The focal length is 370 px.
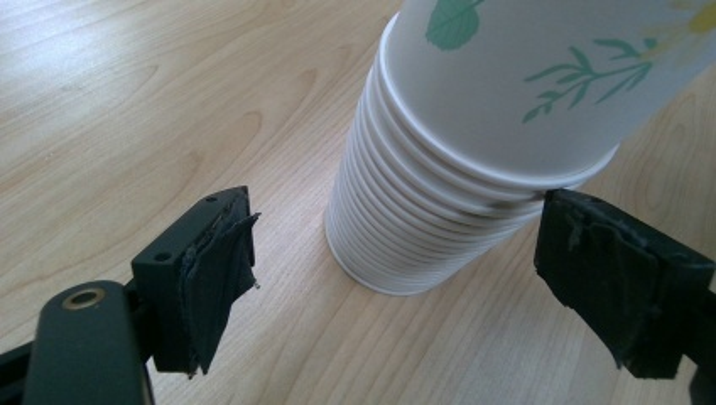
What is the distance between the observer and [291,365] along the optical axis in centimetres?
15.2

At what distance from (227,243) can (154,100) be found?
15.9 centimetres

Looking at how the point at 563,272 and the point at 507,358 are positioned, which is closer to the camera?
the point at 563,272

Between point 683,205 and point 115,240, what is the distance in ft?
1.11

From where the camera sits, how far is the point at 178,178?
0.18m

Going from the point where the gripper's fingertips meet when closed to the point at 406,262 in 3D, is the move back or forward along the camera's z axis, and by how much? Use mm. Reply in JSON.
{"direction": "forward", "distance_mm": 24}

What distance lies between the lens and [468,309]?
180 millimetres

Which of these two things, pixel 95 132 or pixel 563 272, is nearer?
pixel 563 272

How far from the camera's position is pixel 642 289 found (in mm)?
68

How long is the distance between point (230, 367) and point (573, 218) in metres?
0.14

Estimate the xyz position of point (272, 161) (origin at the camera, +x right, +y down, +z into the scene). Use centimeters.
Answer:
(-4.6, -2.2, 19.6)

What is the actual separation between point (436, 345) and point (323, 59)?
0.604ft

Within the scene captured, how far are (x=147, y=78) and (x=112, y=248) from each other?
102 mm

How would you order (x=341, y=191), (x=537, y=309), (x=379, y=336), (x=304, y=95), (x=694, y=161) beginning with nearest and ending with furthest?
(x=341, y=191), (x=379, y=336), (x=537, y=309), (x=304, y=95), (x=694, y=161)

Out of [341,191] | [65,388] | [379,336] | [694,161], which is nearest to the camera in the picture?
[65,388]

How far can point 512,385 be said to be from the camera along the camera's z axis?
167 mm

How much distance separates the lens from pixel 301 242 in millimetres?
179

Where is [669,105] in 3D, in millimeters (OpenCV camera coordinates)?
(255, -80, 298)

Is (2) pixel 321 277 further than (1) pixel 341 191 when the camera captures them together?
Yes

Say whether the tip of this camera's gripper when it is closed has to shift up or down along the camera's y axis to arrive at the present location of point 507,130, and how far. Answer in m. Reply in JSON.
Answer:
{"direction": "up", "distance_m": 0.023}

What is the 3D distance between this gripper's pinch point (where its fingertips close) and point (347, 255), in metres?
0.06

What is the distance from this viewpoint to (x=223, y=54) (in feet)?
0.73

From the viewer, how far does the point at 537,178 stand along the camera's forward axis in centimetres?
8.7

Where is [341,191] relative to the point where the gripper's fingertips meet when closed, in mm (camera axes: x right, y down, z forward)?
(-16, -12, 30)

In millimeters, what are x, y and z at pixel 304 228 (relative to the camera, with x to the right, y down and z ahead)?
(-26, 13, 182)

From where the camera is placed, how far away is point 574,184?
0.305 ft

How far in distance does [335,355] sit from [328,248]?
0.05 m
